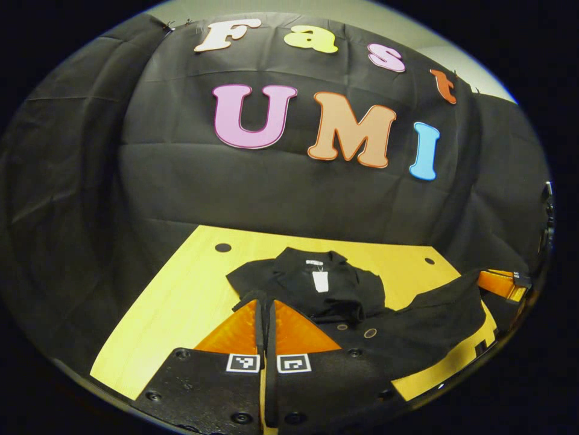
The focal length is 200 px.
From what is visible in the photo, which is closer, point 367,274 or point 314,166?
point 367,274

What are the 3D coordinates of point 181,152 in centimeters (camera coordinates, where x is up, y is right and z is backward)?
(29.2, -41.3, -61.7)

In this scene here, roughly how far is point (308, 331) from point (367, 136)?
724 millimetres

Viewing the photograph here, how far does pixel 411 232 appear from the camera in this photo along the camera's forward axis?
747 millimetres

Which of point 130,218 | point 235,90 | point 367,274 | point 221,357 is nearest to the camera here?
point 221,357

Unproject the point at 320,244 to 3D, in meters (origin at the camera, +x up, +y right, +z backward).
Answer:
(-0.111, 0.115, -0.687)

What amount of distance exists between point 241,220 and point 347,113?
622 mm

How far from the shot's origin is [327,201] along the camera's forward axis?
739 mm

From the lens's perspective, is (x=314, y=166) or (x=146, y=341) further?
(x=314, y=166)

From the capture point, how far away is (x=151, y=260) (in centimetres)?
76.1

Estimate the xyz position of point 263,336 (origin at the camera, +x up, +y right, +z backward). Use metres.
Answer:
(-0.075, -0.012, -0.087)

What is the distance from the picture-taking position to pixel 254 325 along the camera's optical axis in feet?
0.313

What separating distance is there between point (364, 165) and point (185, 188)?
712 millimetres

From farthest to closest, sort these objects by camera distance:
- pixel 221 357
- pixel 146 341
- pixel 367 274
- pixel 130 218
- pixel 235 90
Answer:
pixel 130 218
pixel 235 90
pixel 367 274
pixel 146 341
pixel 221 357

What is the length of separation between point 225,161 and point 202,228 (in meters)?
0.300

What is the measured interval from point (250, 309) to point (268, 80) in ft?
2.532

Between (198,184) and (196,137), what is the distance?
8.35 inches

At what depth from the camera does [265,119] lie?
0.604 metres

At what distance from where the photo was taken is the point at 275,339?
0.082m

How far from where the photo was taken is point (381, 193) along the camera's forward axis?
0.741 meters

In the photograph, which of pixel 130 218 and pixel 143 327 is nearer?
pixel 143 327

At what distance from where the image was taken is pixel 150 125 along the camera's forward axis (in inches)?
21.64

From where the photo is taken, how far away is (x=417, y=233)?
2.418 ft
